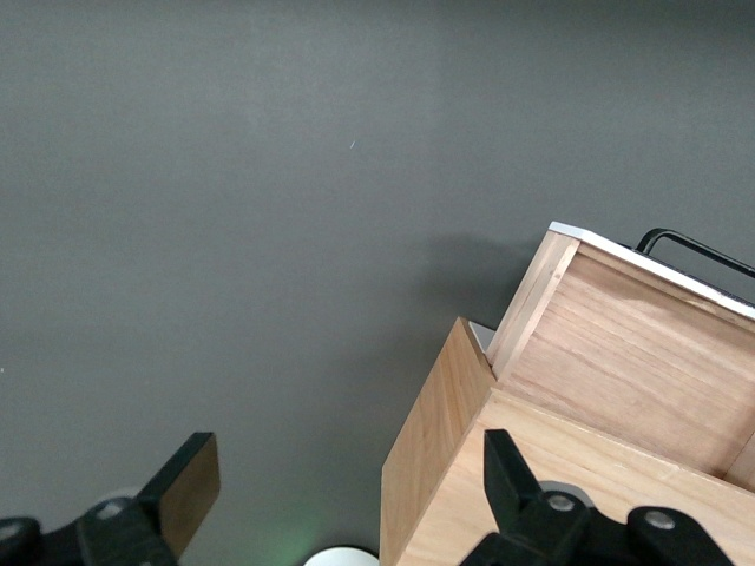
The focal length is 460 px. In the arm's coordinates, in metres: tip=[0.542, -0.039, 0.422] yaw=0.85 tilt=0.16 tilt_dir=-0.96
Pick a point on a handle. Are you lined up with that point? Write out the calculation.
Handle: at (651, 238)
Where the gripper would land: (385, 256)
Error right in the picture ~ 0.258 m
Error up in the picture ~ 0.038 m
Picture right, in the arm's axes = (cos(yaw), sin(yaw)) = (cos(0.85), sin(0.85)) = (0.660, 0.751)
Picture up, in the arm's axes = (-sin(yaw), cos(yaw)) = (-0.751, 0.660)
Move = error right * picture right + error up * picture up = 0.258 * (0.660, 0.751) + 0.038 * (-0.751, 0.660) = (0.142, 0.219) m
Goal = tip + move = (0.542, -0.039) + (0.142, 0.219) = (0.684, 0.180) m
Distance to move = sqrt(0.142**2 + 0.219**2) = 0.261 m
Lined up (within 0.02 m)? 0.261 >= 0.02, so no
